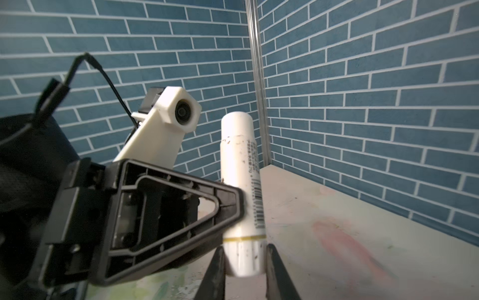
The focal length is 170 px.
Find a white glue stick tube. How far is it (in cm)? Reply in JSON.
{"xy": [245, 238], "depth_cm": 8.7}
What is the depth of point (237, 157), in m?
0.11
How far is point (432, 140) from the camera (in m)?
0.37
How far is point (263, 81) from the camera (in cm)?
76.8
